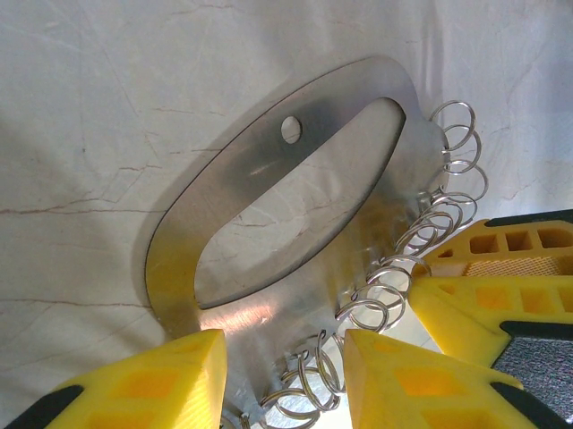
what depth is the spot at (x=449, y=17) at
About 5.8 inches
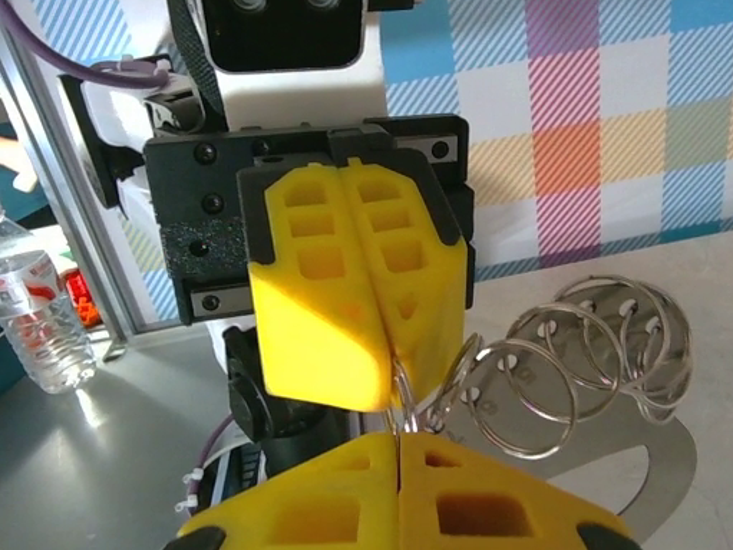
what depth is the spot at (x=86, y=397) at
About 25.3 inches
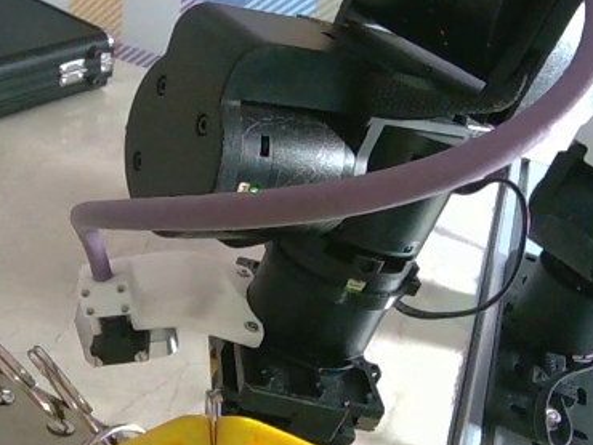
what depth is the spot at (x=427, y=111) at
About 7.5 inches
